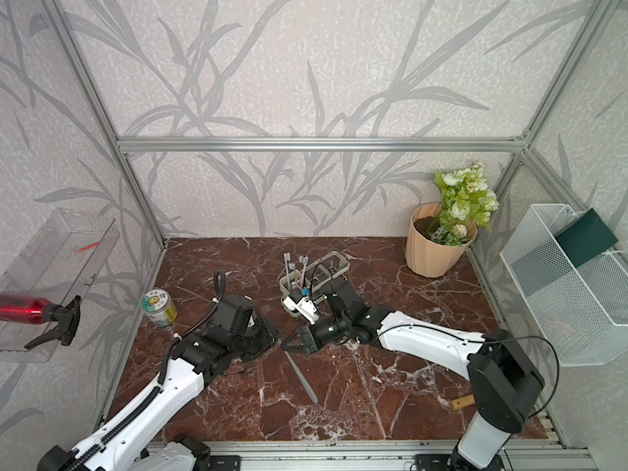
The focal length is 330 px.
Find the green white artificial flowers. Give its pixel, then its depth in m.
(467, 202), 0.933 m
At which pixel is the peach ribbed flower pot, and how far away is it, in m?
(428, 257), 1.029 m
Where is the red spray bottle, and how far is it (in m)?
(25, 309), 0.556 m
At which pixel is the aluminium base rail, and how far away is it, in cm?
(269, 469), 76.7 cm
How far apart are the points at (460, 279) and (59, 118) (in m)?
1.221
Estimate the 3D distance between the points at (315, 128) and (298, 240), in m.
0.419
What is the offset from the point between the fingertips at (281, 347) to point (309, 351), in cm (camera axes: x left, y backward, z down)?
-6.5, 7.1, -0.8
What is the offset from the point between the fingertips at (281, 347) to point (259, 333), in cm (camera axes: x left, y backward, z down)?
4.2, 8.5, -5.1
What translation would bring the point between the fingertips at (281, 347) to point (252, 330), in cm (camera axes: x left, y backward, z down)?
5.4, 9.3, -5.8
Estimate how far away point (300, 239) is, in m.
1.245
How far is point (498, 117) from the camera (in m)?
0.928
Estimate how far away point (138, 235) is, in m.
1.137
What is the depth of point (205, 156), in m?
1.014
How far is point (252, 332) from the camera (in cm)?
68.3
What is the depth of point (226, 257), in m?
1.182
